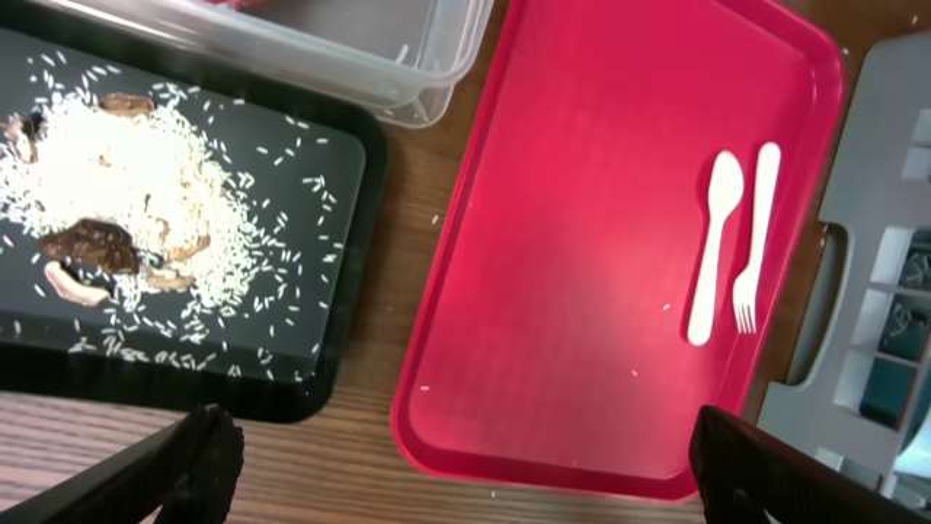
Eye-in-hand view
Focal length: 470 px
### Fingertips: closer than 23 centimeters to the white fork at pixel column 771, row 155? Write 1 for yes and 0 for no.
0

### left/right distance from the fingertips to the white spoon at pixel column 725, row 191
20.7 centimeters right

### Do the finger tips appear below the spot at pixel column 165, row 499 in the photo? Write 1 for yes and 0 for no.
0

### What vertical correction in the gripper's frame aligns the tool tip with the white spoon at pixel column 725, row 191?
4.2 centimeters down

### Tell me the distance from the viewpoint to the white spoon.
Roughly 37.6 centimeters

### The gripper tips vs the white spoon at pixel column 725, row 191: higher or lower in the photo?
Lower

